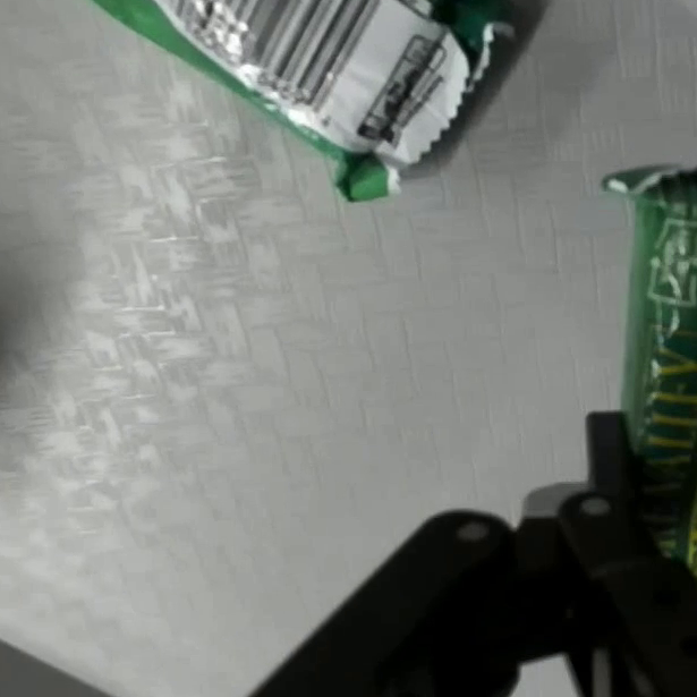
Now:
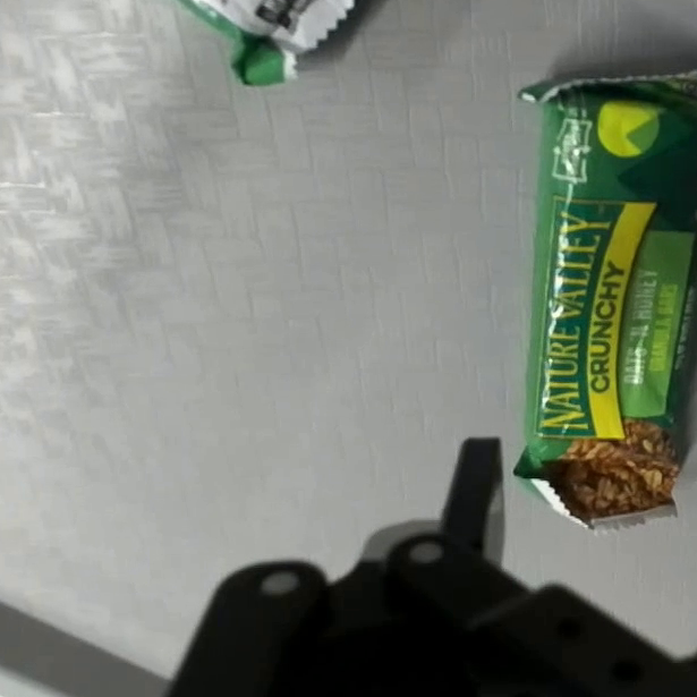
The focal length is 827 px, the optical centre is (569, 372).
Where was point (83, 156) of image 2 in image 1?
[198, 278]
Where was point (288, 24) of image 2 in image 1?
[391, 138]
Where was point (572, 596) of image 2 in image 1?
on the gripper
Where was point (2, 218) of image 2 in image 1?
[126, 340]
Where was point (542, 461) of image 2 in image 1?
hidden
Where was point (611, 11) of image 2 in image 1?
out of view
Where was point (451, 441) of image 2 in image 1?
hidden
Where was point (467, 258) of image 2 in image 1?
[584, 360]
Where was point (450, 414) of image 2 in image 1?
hidden
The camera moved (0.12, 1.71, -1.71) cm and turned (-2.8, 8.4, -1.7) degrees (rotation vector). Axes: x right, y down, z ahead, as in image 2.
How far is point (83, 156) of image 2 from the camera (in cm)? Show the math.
In image 1: (198, 278)
Lens distortion: small
Corrected for the turn = (198, 278) rotated by (2.8, -8.4, 1.7) degrees = (41, 213)
Parallax in y = 213 - 156 = 57 px
Pixels from centre = 213 - 372 = -159 px
Depth = (focal length * move down - pixels from centre * move ahead) / parallax = (827 * 1.71 - (-159) * (-1.71)) / 57 = (1414.17 - 271.89) / 57 = 1142.28 / 57 = 20.0 cm
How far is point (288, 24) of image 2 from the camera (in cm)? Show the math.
In image 1: (391, 138)
Lens distortion: small
Corrected for the turn = (391, 138) rotated by (2.8, -8.4, 1.7) degrees = (263, 75)
Parallax in y = 75 - 24 = 51 px
Pixels from centre = 75 - 372 = -297 px
Depth = (focal length * move down - pixels from centre * move ahead) / parallax = (827 * 1.71 - (-297) * (-1.71)) / 51 = (1414.17 - 507.87) / 51 = 906.3 / 51 = 17.8 cm
